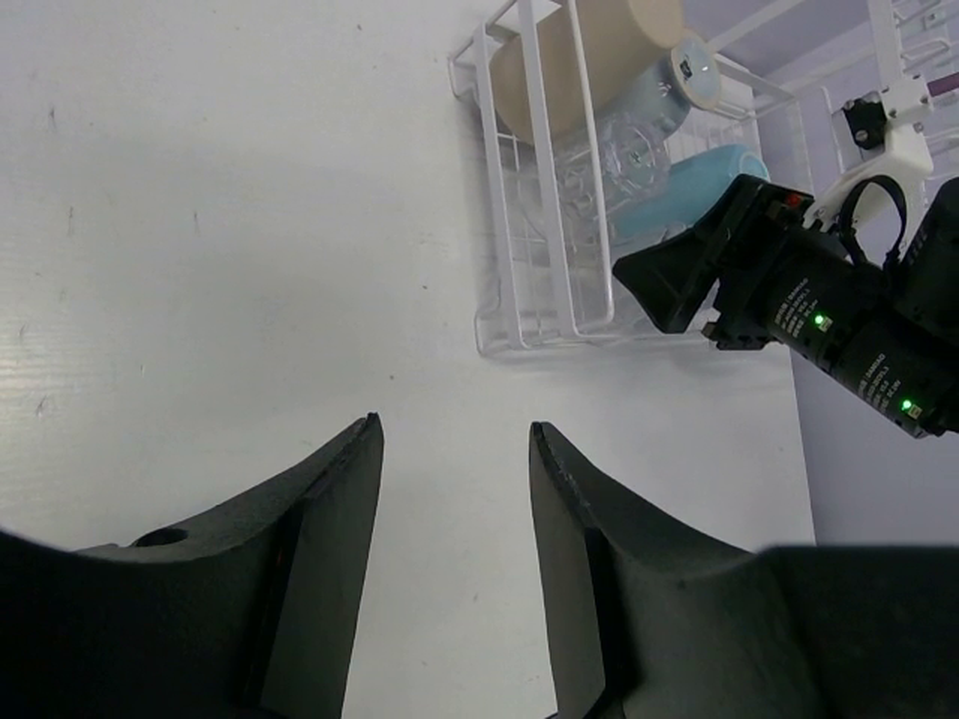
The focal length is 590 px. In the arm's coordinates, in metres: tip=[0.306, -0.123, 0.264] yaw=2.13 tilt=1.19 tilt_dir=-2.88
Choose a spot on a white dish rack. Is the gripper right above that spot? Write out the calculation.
White dish rack: pixel (544, 310)
Spot straight below the gripper: (216, 461)
Gap right in the picture ≈ 0.259 m
Gap up in the picture ≈ 0.143 m
Picture right, in the arm's axes = (cos(yaw), sin(yaw)) = (cos(2.13), sin(2.13)) = (-0.531, 0.848)
Picture up, in the arm's axes = (-sin(yaw), cos(yaw)) = (-0.848, -0.531)
Move = gap right × picture right + gap up × picture up = 0.259 × (-0.531, 0.848) + 0.143 × (-0.848, -0.531) = (-0.259, 0.144) m
Goal = tip + move = (0.306, -0.123) + (-0.259, 0.144) = (0.047, 0.021) m
Length of the move = √((-0.259)² + 0.144²) = 0.296 m
Lined up (within 0.02 m)? 0.296 ≥ 0.02, so no
